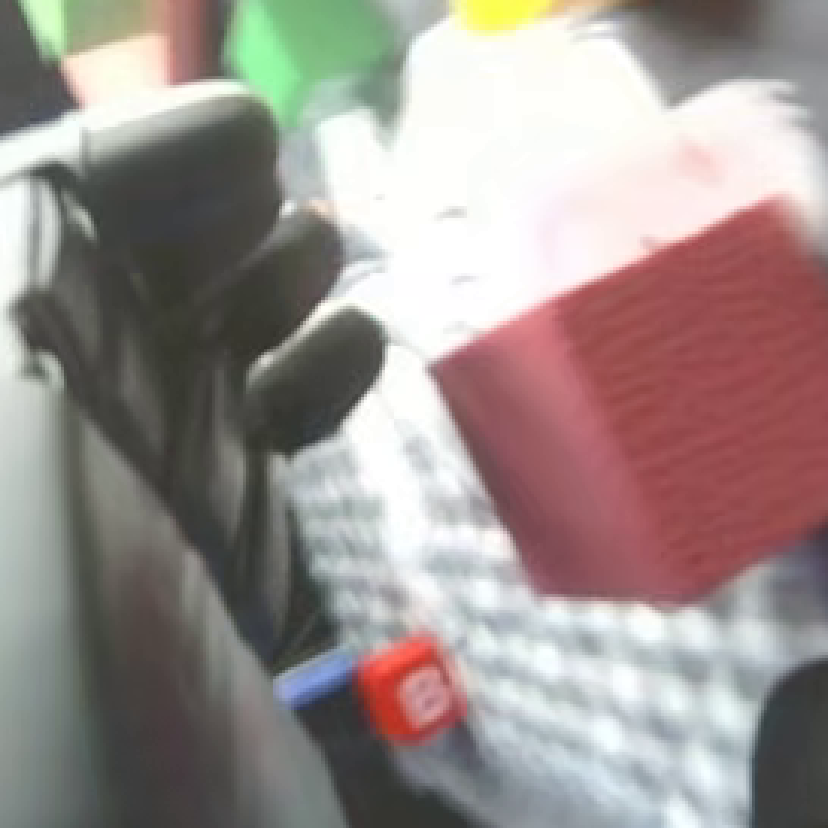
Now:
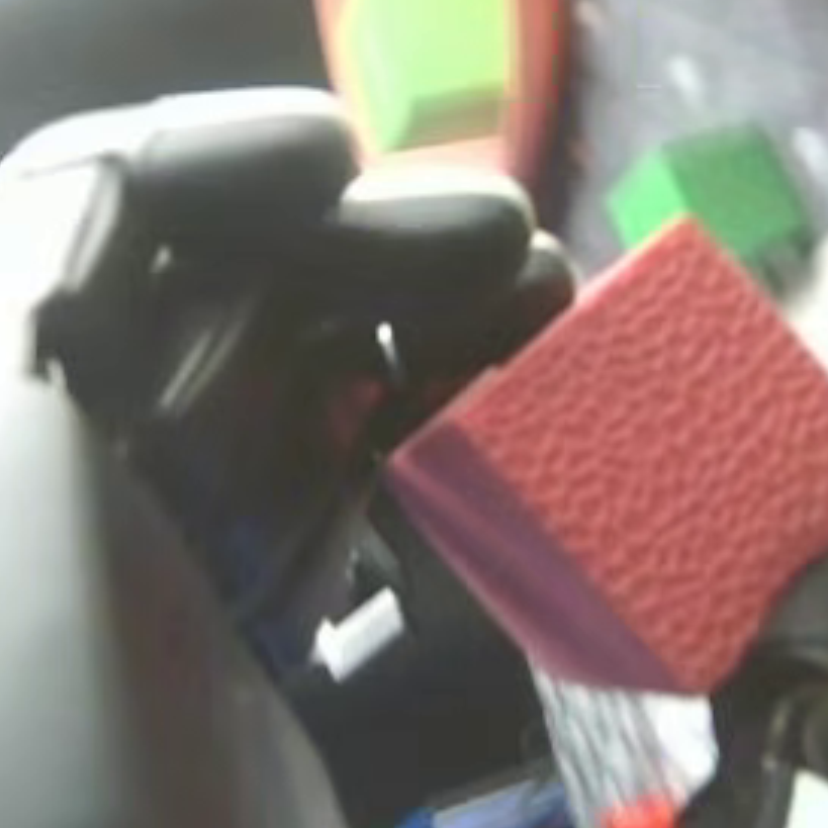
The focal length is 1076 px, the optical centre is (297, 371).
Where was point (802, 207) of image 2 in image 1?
[385, 32]
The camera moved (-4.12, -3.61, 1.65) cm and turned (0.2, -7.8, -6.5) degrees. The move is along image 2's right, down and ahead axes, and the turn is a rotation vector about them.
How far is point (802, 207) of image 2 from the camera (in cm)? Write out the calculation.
Match in image 1: (385, 32)
Lens distortion: too large to triangulate
Estimated depth ~ 20.5 cm
